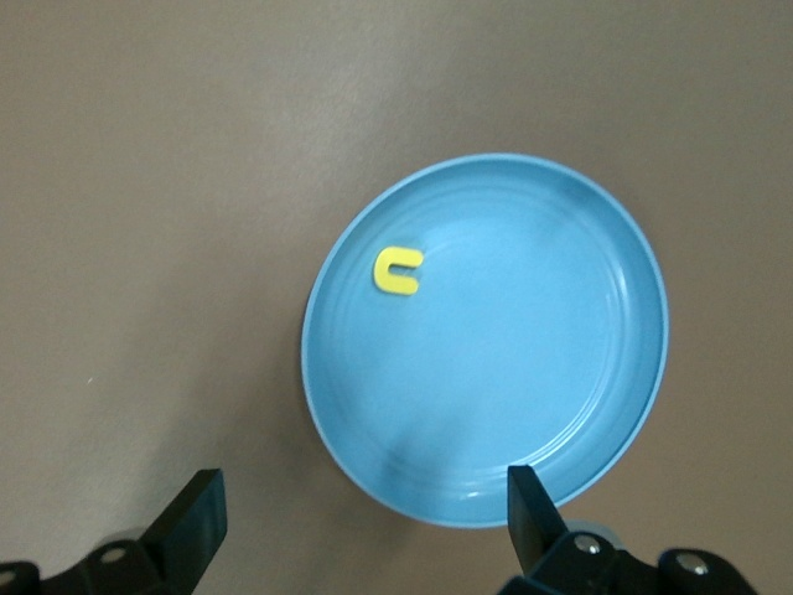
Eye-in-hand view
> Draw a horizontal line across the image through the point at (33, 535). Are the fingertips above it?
yes
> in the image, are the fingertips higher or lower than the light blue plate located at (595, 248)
lower
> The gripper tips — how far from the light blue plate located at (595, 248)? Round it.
about 18 cm
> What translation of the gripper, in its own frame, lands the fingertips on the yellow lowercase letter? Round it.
1 cm right, then 6 cm up, then 10 cm forward
